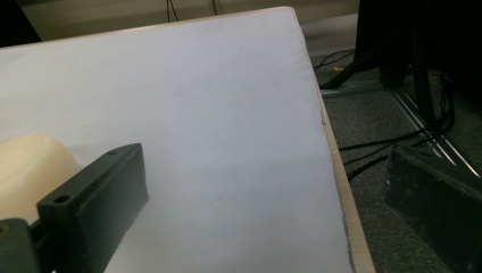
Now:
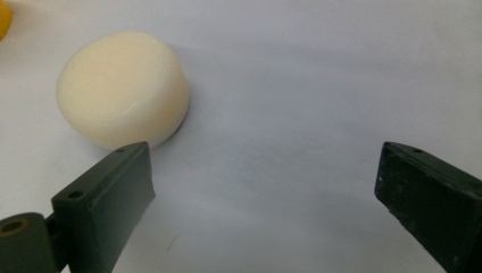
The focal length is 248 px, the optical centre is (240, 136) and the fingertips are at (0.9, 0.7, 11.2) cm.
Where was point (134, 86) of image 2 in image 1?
[13, 168]
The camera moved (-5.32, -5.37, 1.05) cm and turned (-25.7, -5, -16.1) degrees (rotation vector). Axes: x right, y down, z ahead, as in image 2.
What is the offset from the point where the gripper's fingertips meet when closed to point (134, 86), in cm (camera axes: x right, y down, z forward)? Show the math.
Same point in image 1: (13, 168)
Lens distortion: small
Corrected for the turn = (13, 168) rotated by (25.7, 5, 16.1) degrees = (46, -8)
Disparity in y = -8 - 86 = -94 px
Pixels from centre = -8 - 136 = -144 px
Depth = (focal length * move down - pixels from centre * move ahead) / disparity = (248 * (-5.37) - (-144) * 1.05) / (-94) = (-1331.76 - (-151.2)) / (-94) = -1180.56 / (-94) = 12.6 cm
Right of the camera = (x - centre x) * depth / focal length = (134 - 240) * 12.6 / 248 = -5.4 cm
Down from the camera = (y - centre y) * depth / focal length = (86 - 136) * 12.6 / 248 = -2.5 cm
From the fingertips = (right, down, depth) - fingertips = (-5.4, -2.5, 12.6) - (0.9, 0.7, 11.2) = (-6.3, -3.2, 1.4) cm
Would the fingertips close on that exact spot? no
